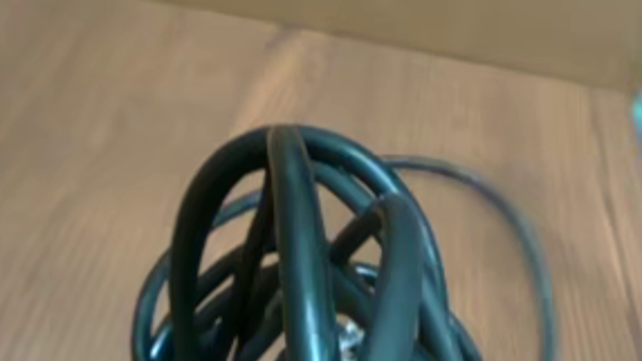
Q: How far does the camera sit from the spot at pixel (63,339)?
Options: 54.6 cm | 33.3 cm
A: 54.6 cm
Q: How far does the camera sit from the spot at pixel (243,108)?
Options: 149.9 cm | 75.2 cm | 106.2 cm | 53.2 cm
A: 75.2 cm
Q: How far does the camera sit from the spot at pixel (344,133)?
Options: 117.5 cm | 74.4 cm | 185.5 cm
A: 74.4 cm
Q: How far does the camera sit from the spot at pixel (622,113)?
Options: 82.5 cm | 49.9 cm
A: 82.5 cm
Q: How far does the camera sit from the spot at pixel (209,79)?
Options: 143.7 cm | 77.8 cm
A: 77.8 cm
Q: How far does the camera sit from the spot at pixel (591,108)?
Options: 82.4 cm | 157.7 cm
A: 82.4 cm
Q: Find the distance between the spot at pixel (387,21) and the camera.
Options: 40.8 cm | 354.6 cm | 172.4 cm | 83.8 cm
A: 83.8 cm
